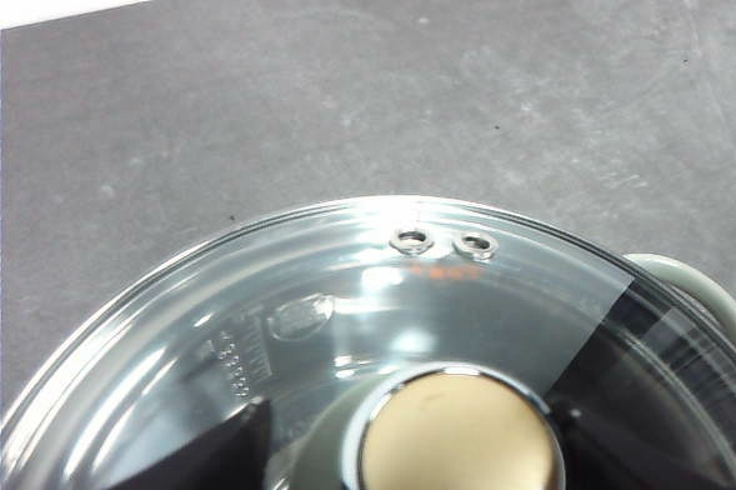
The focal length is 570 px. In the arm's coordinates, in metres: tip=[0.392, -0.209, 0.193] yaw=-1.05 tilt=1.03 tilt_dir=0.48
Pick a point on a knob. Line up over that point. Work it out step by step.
Knob: at (460, 474)
Where the gripper would land: (409, 415)
Error right in the image ≈ 0.009 m
Error up in the image ≈ -0.021 m
Image right, in the arm's axes = (cos(yaw), sin(yaw)) = (cos(-1.05), sin(-1.05)) = (0.498, -0.867)
Image up, in the arm's axes = (-sin(yaw), cos(yaw)) = (0.867, 0.498)
Move = error right × image right + error up × image up = 0.009 × (0.498, -0.867) + (-0.021) × (0.867, 0.498) = (-0.014, -0.018) m
Goal = tip + move = (0.392, -0.209) + (-0.014, -0.018) = (0.378, -0.227) m
Distance to move = √((-0.014)² + (-0.018)²) = 0.023 m
Lined up before moving (within 0.02 m)? 0.023 ≥ 0.02, so no
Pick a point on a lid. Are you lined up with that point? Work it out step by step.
Lid: at (313, 336)
Where the gripper would land: (409, 415)
Error right in the image ≈ -0.032 m
Error up in the image ≈ 0.059 m
Image right, in the arm's axes = (cos(yaw), sin(yaw)) = (cos(-1.05), sin(-1.05)) = (0.498, -0.867)
Image up, in the arm's axes = (-sin(yaw), cos(yaw)) = (0.867, 0.498)
Move = error right × image right + error up × image up = -0.032 × (0.498, -0.867) + 0.059 × (0.867, 0.498) = (0.035, 0.057) m
Goal = tip + move = (0.392, -0.209) + (0.035, 0.057) = (0.427, -0.152) m
Distance to move = √(0.035² + 0.057²) = 0.067 m
Lined up (within 0.02 m)? 0.067 ≥ 0.02, so no
